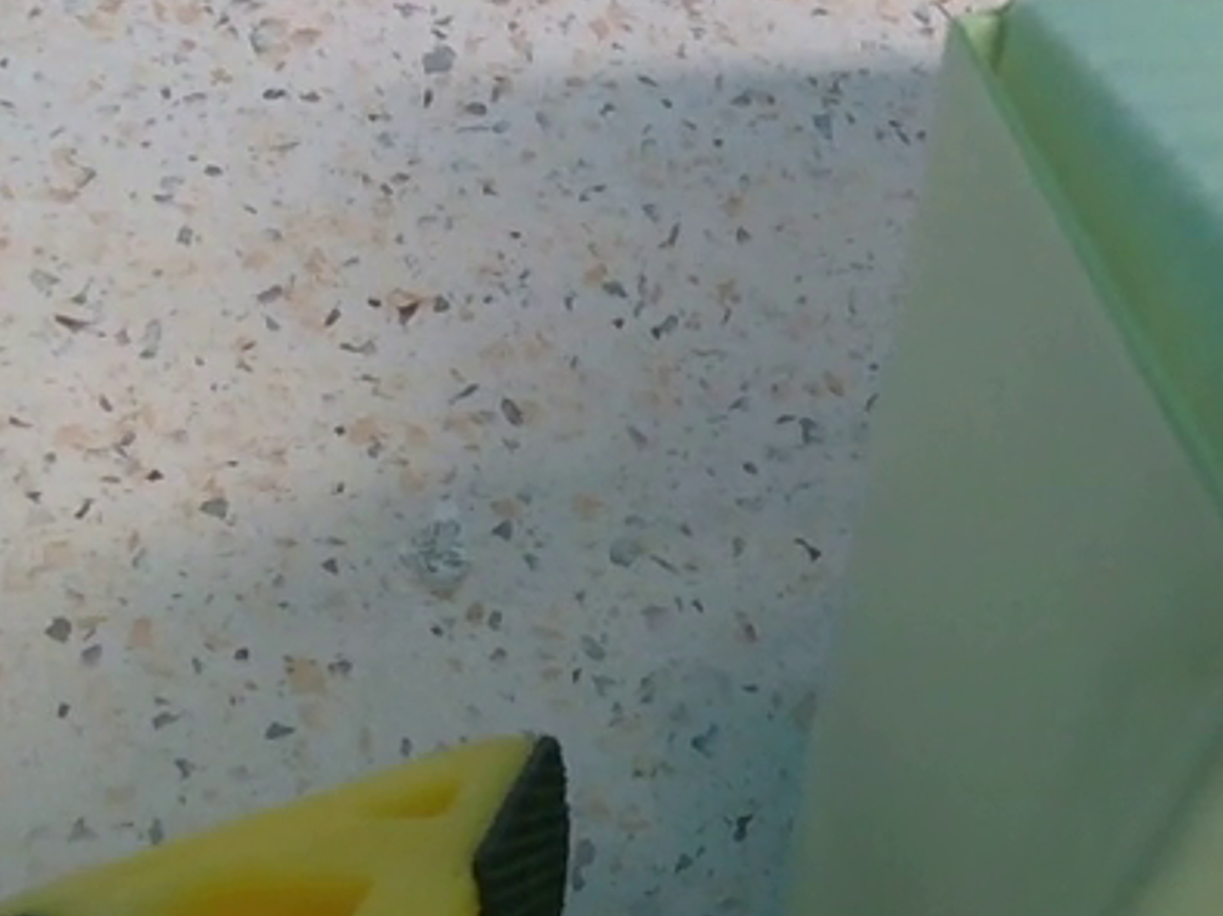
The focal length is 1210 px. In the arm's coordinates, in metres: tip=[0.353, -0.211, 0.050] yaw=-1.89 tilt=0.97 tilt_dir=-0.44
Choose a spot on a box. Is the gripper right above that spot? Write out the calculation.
Box: at (1069, 642)
Where the gripper would land: (686, 853)
Error right in the image ≈ 0.008 m
Error up in the image ≈ 0.002 m
Image right, in the arm's axes = (cos(yaw), sin(yaw)) = (cos(-1.89), sin(-1.89)) = (-0.314, -0.949)
Image up, in the arm's axes = (-sin(yaw), cos(yaw)) = (0.949, -0.314)
Move = error right · image right + error up · image up = 0.008 · (-0.314, -0.949) + 0.002 · (0.949, -0.314) = (-0.001, -0.008) m
Goal = tip + move = (0.353, -0.211) + (-0.001, -0.008) = (0.352, -0.219) m
Length of the move = √((-0.001)² + (-0.008)²) = 0.008 m
Lined up (within 0.02 m)? 0.008 < 0.02, so yes
